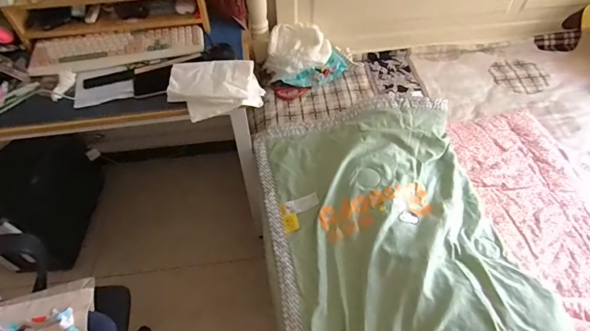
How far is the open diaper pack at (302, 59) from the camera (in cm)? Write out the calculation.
Edges: (265, 61), (351, 61)
Real size ≈ 27.5 cm
Size in pixels = 351 - 265 = 86 px
Focal length ≈ 370 px
Distance from the camera = focal length × real size / size in pixels = 370 × 27.5 / 86 = 118.3 cm
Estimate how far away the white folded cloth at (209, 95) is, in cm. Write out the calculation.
Edges: (166, 100), (265, 92)
Real size ≈ 23.2 cm
Size in pixels = √((265 - 166)² + (100 - 92)²) = 99 px
Distance from the camera = focal length × real size / size in pixels = 370 × 23.2 / 99 = 86.7 cm
